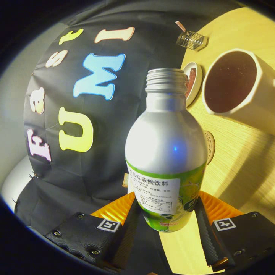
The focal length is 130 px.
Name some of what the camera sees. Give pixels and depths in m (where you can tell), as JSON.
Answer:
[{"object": "tabletop", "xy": [263, 172], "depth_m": 0.103}, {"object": "bottle", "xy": [166, 149], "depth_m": 0.071}, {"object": "cup", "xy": [248, 91]}, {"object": "small round coaster", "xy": [210, 147]}]

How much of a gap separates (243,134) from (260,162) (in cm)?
6.9

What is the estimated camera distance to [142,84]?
2.173ft

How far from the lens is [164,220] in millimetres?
98

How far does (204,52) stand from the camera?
1.062 ft

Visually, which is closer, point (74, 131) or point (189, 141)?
point (189, 141)

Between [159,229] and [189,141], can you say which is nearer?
[189,141]

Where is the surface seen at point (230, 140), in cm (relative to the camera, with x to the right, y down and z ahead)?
(17.5, 0.6, 19.0)

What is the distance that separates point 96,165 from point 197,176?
0.843 meters

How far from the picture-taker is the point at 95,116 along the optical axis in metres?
0.733

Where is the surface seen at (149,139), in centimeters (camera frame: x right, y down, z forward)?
(0.7, 0.2, 7.5)

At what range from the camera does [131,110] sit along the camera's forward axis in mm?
711

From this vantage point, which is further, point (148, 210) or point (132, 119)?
point (132, 119)

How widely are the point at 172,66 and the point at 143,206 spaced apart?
2.571ft

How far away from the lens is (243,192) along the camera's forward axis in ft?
0.430

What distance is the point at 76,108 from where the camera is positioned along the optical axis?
72.7 centimetres

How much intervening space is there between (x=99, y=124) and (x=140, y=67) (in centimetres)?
46.0

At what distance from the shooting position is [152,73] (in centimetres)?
7.6
